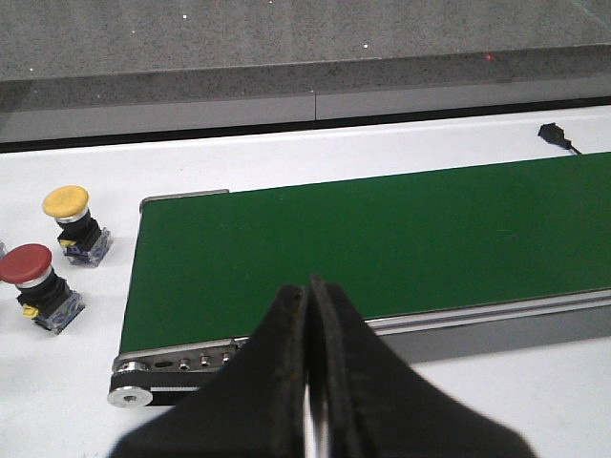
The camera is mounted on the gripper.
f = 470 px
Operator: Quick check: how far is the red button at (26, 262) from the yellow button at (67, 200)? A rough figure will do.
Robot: 7 centimetres
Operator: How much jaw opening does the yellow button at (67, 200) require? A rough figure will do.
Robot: 4 centimetres
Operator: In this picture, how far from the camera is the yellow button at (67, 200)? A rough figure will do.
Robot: 41 centimetres
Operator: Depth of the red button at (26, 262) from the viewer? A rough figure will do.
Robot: 36 centimetres
